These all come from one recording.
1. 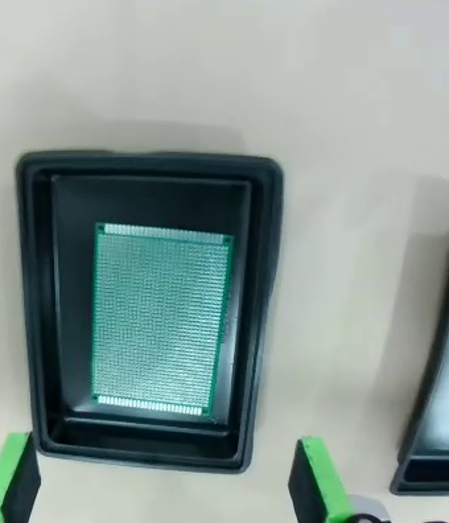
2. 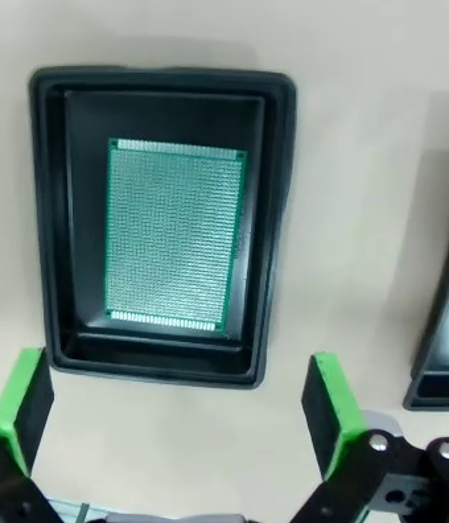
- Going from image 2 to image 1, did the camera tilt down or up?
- up
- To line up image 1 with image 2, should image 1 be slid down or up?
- up
